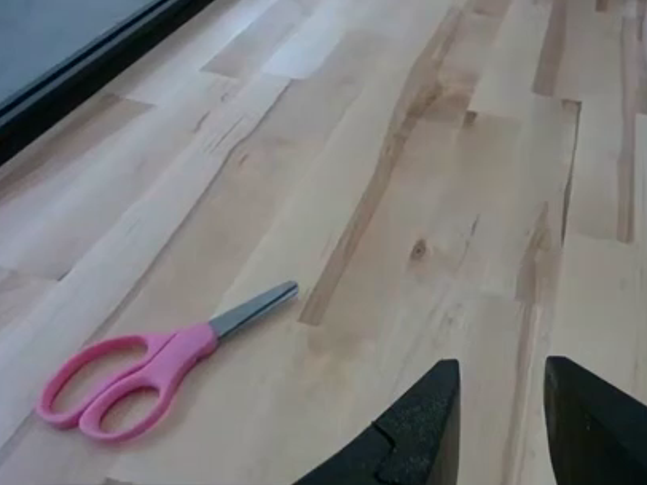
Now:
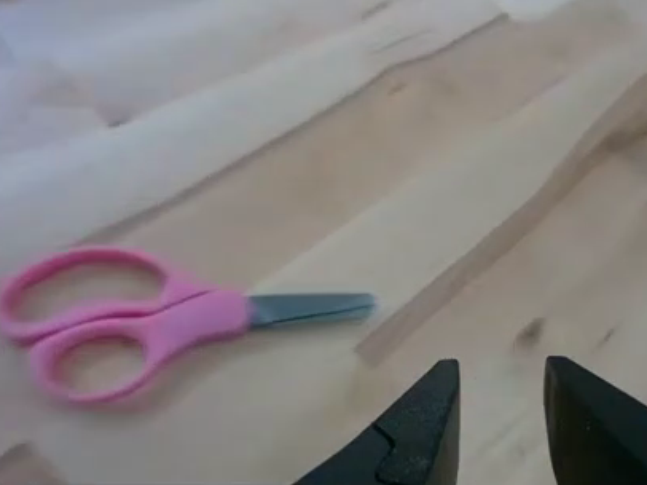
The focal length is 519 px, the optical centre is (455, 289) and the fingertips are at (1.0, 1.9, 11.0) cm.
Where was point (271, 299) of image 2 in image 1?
[225, 315]
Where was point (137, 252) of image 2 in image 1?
[119, 335]
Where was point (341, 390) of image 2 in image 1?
[301, 349]
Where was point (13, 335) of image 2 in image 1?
[61, 421]
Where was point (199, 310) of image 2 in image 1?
[178, 345]
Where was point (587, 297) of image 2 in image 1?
[447, 210]
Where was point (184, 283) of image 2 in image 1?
[160, 337]
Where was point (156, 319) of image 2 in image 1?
[152, 365]
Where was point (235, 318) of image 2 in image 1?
[205, 338]
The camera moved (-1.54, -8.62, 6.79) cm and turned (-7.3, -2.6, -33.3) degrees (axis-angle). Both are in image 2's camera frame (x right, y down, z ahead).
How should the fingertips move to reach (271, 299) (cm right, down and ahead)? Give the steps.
In image 1: (225, 315)
Lens distortion: small
Corrected for the turn = (225, 315) rotated by (7.3, 2.6, 33.3) degrees = (290, 129)
Disparity in y = 129 - 299 = -170 px
Pixels from centre = 129 - 289 = -160 px
Depth = (focal length · move down - pixels from centre · move ahead) / disparity = (519 · (-8.62) - (-160) · 6.79) / (-170) = (-4473.78 - (-1086.4)) / (-170) = -3387.38 / (-170) = 19.9 cm
Right of the camera = (x - centre x) · depth / focal length = (271 - 455) · 19.9 / 519 = -7.1 cm
Down from the camera = (y - centre y) · depth / focal length = (299 - 289) · 19.9 / 519 = 0.4 cm
Offset = (right, down, depth) - fingertips = (-7.1, 0.4, 19.9) - (1.0, 1.9, 11.0) = (-8.1, -1.5, 8.9) cm
Between the fingers? no
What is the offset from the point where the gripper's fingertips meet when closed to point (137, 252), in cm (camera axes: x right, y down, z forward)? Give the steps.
In image 1: (119, 335)
Lens distortion: small
Corrected for the turn = (119, 335) rotated by (7.3, 2.6, 33.3) degrees = (192, 88)
Disparity in y = 88 - 252 = -164 px
Pixels from centre = 88 - 289 = -201 px
Depth = (focal length · move down - pixels from centre · move ahead) / disparity = (519 · (-8.62) - (-201) · 6.79) / (-164) = (-4473.78 - (-1364.79)) / (-164) = -3108.99 / (-164) = 19.0 cm
Right of the camera ≈ -11.8 cm
Down from the camera ≈ -1.4 cm
Offset = (right, down, depth) - fingertips = (-11.8, -1.4, 19.0) - (1.0, 1.9, 11.0) = (-12.8, -3.3, 8.0) cm
Between the fingers? no
